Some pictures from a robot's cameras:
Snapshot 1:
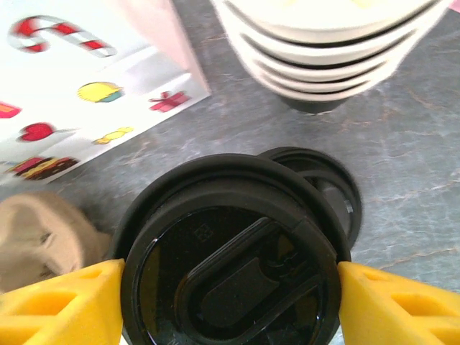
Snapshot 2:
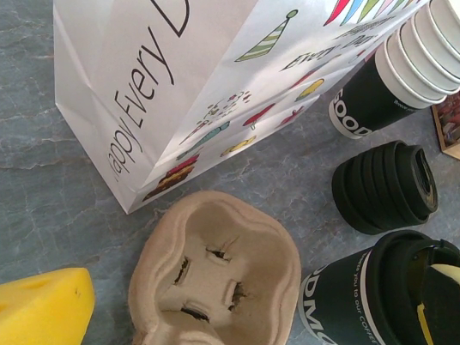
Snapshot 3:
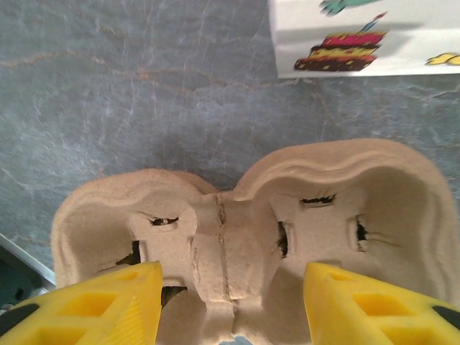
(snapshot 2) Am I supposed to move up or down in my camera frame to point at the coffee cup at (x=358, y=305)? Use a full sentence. To face the coffee cup at (x=358, y=305) head-on, the arm should shift in its camera frame down.
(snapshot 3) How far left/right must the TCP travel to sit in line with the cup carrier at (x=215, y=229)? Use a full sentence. The lateral shift required before the jaws line up with the cup carrier at (x=215, y=229) is 0.9 cm left.
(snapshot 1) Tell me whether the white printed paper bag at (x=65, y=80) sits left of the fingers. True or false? true
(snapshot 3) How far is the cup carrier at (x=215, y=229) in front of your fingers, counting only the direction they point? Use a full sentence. The along-axis distance from the fingertips to the cup carrier at (x=215, y=229) works out to 4.2 cm.
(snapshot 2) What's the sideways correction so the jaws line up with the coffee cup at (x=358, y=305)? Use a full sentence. The lateral shift required before the jaws line up with the coffee cup at (x=358, y=305) is 6.5 cm right.
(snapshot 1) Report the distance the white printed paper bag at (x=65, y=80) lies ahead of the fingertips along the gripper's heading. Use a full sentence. Measured along the approach axis, the fingertips are short of the white printed paper bag at (x=65, y=80) by 9.3 cm.
